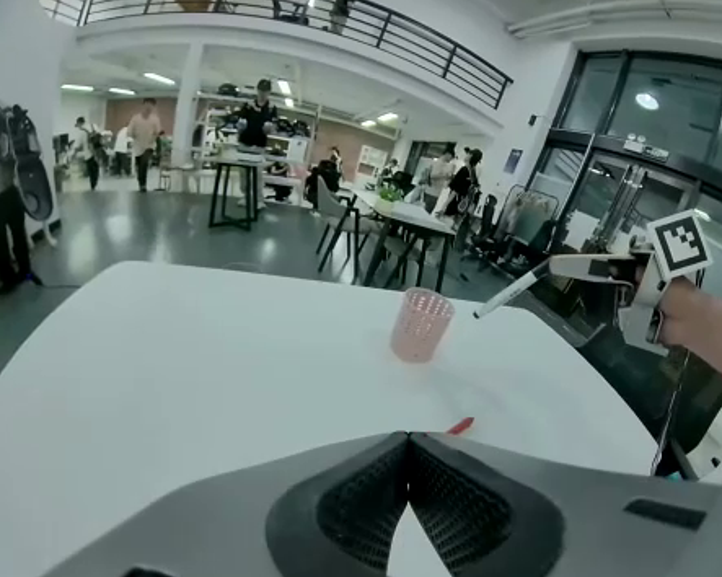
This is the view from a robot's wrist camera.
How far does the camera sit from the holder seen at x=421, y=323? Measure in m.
~0.37 m
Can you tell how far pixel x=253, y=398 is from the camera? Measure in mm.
~277 mm
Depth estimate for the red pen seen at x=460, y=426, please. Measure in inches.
~11 in
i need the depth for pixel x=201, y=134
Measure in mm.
~3278 mm
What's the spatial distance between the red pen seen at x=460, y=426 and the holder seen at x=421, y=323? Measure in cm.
~16 cm
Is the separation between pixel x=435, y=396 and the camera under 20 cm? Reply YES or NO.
NO
